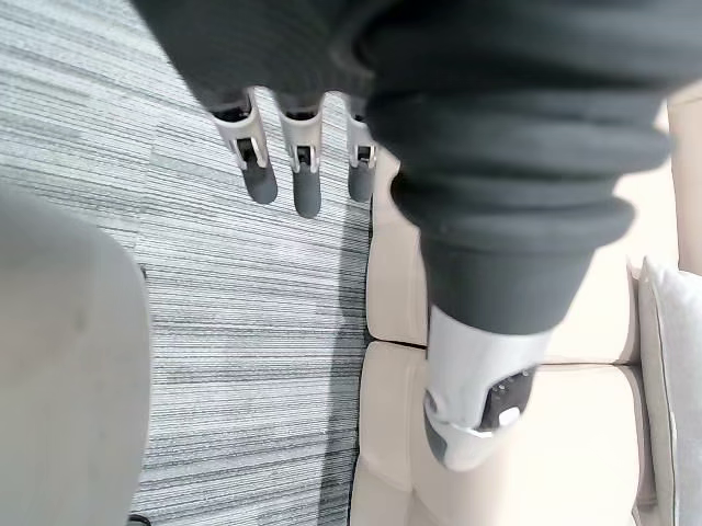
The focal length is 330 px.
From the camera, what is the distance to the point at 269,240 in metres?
0.640

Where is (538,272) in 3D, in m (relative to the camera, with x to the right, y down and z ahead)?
(0.034, 0.000, 0.064)

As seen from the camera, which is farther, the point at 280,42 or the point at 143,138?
the point at 143,138

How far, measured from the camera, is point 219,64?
2.84 inches

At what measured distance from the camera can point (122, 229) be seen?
0.515m

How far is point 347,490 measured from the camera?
0.680m

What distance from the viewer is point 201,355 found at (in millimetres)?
561

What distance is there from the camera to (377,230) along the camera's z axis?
64.8cm

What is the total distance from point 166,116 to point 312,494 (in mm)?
733

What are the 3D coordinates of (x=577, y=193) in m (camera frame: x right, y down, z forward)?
(0.040, -0.014, 0.061)

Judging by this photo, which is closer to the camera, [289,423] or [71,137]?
[71,137]

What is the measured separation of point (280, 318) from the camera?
0.638 metres

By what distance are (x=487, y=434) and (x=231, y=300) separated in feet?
1.873

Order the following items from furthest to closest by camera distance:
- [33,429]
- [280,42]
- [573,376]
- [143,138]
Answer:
[143,138] → [573,376] → [33,429] → [280,42]

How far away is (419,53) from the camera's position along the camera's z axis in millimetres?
52

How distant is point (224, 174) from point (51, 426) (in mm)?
558

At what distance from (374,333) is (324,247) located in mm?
209

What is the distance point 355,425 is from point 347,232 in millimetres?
412

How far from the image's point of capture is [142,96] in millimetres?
544

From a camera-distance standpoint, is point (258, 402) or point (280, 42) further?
point (258, 402)

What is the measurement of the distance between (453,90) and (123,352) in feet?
0.515

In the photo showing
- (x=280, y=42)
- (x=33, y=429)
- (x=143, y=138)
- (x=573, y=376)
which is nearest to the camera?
(x=280, y=42)

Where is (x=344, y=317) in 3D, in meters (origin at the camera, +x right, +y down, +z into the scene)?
(-0.032, 0.098, 0.710)
